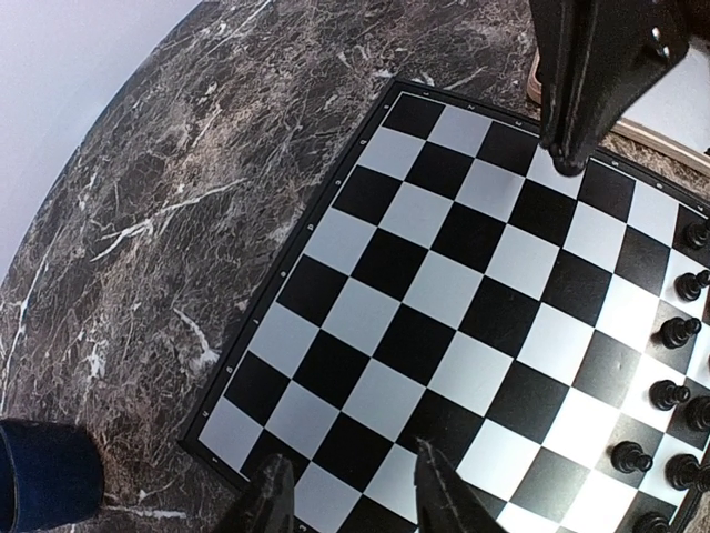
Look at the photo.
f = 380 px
<question>What's the distance from my viewpoint to the spot at pixel 369,435?</question>
<answer>0.175 m</answer>
<question>I want to know how far the spot at pixel 140,320 is from the camera.</question>
<answer>0.257 m</answer>
<question>How distant is the spot at pixel 275,187 from the spot at pixel 204,164?</question>
<answer>0.076 m</answer>
<question>So how far away from us is the spot at pixel 121,320 in this picture?</question>
<answer>0.263 m</answer>
<question>Can you tell how far the spot at pixel 204,164 is from the camera?</question>
<answer>0.286 m</answer>
